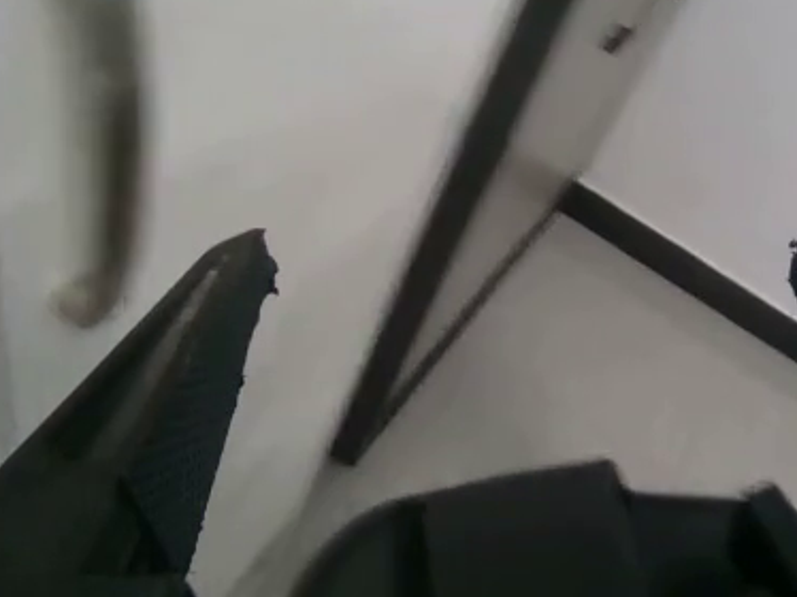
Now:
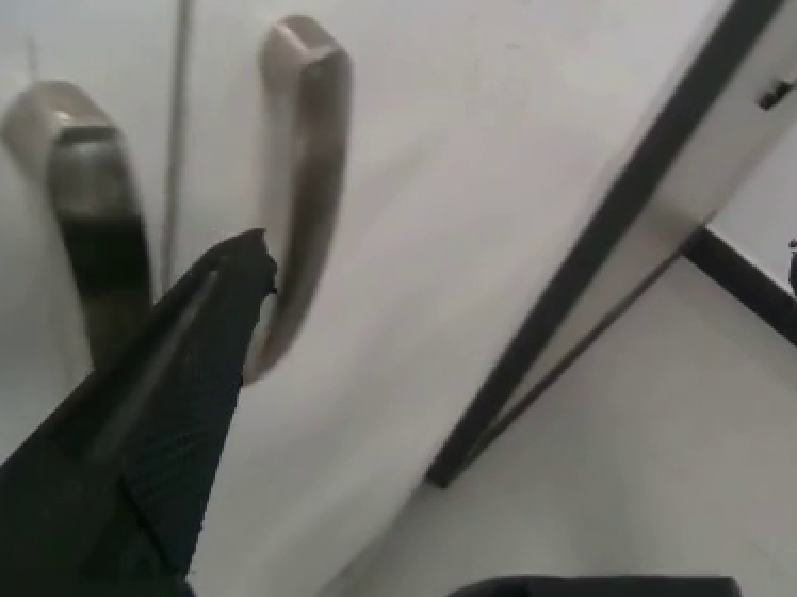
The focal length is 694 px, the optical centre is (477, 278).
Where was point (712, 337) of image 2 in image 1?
[598, 287]
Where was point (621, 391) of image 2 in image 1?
[518, 349]
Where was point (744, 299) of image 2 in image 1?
[623, 247]
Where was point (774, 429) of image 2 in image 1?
[665, 364]
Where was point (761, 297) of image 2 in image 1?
[638, 243]
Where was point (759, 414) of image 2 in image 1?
[649, 353]
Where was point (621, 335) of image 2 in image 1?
[511, 296]
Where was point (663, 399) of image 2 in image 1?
[559, 351]
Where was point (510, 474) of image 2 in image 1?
[420, 443]
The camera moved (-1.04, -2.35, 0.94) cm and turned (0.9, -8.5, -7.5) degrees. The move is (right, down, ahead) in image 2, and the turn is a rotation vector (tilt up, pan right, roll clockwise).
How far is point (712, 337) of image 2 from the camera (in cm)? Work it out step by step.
Same point in image 1: (598, 287)
Lens distortion: small
With the camera's turn undone = (598, 287) rotated by (-0.9, 8.5, 7.5) degrees = (704, 322)
Shift in y = 322 − 337 = -15 px
Pixels from centre = 322 − 278 = 44 px
Depth = (focal length × move down − pixels from centre × move ahead) / shift = (694 × (-2.35) − 44 × 0.94) / (-15) = (-1630.9 − 41.36) / (-15) = -1672.26 / (-15) = 111.5 cm
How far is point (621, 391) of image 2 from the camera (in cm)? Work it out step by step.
Same point in image 1: (518, 349)
Lens distortion: small
With the camera's turn undone = (518, 349) rotated by (-0.9, 8.5, 7.5) degrees = (612, 373)
Shift in y = 373 − 391 = -18 px
Pixels from centre = 373 − 278 = 95 px
Depth = (focal length × move down − pixels from centre × move ahead) / shift = (694 × (-2.35) − 95 × 0.94) / (-18) = (-1630.9 − 89.3) / (-18) = -1720.2 / (-18) = 95.6 cm
